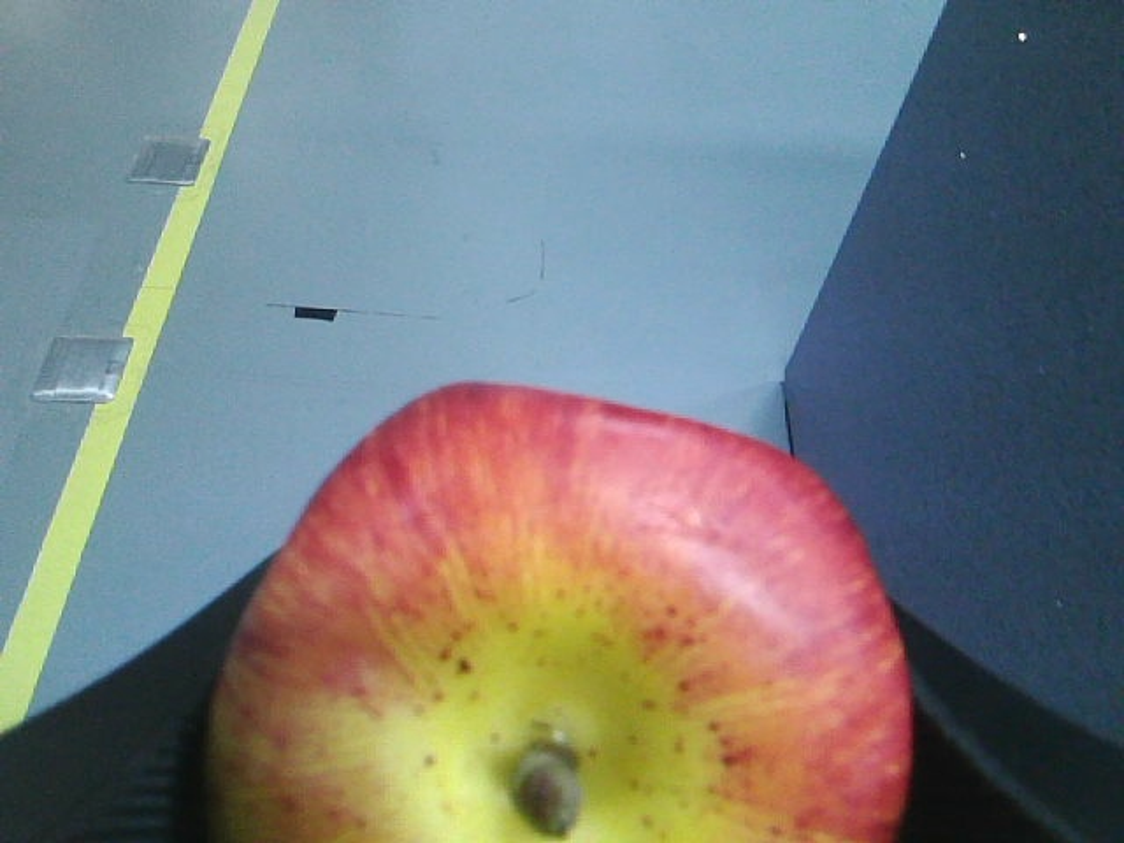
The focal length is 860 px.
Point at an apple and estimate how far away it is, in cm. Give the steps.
Position in the image: (580, 619)
Opposite edges: (246, 612), (891, 612)
Size in the image = 891 - 246 = 645 px
Real size ~ 6.9 cm
Distance from the camera = focal length * real size / size in the image = 860 * 6.9 / 645 = 9.2 cm
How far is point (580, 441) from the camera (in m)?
0.096
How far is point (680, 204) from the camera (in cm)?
151.0
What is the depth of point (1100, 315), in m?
0.552
